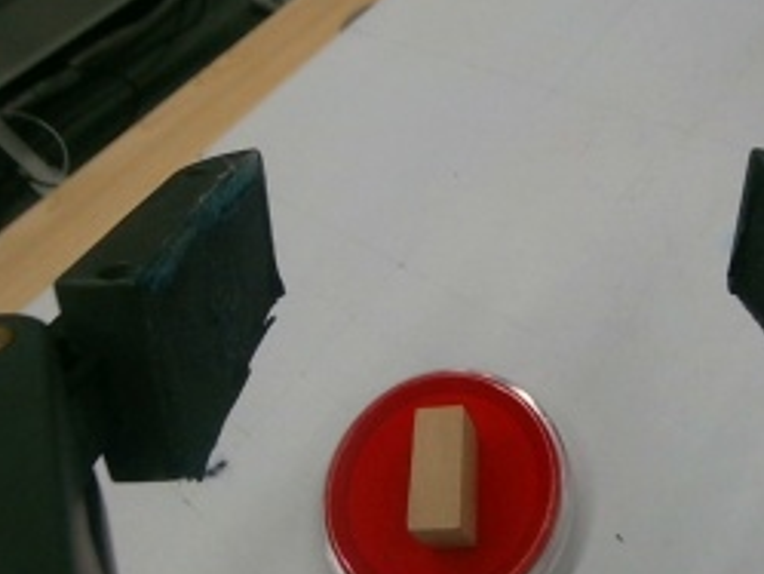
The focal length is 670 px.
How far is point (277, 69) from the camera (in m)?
0.42
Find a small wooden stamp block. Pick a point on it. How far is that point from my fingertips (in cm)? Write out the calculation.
Where the fingertips would meet: pixel (499, 208), depth ≈ 10.8 cm
Small wooden stamp block: pixel (443, 474), depth ≈ 18.7 cm
Forward = object depth - fingertip depth = 18.7 - 10.8 = 7.9 cm
Right of the fingertips ≈ -1.2 cm
Down from the fingertips ≈ 7.1 cm
Distance = √(forward² + right² + down²) = √(7.9² + (-1.2)² + 7.1²) = 10.7 cm
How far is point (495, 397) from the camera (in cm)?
22.4
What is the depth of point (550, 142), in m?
0.31
